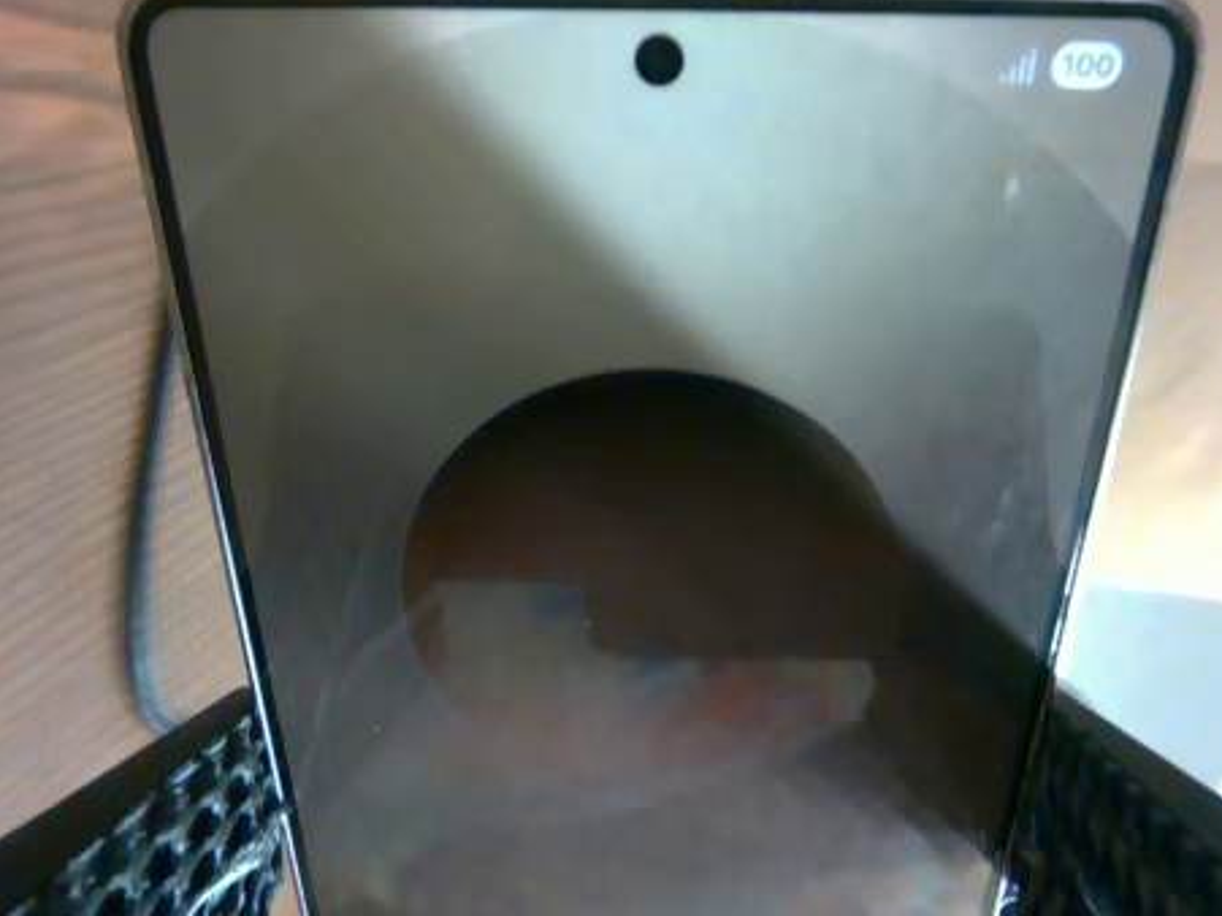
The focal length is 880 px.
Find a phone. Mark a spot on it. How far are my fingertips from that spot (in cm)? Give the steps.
Where the fingertips would meet: at (643, 741), depth ≈ 9.5 cm
Phone: at (659, 264), depth ≈ 7.5 cm
Ahead = object depth - fingertip depth = 7.5 - 9.5 = -2.0 cm
Right of the fingertips ≈ 0.2 cm
Down from the fingertips ≈ -4.8 cm
Distance = √(ahead² + right² + down²) = √((-2.0)² + 0.2² + (-4.8)²) = 5.2 cm
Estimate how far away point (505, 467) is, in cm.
8.1
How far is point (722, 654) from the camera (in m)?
0.089
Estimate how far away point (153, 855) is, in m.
0.074
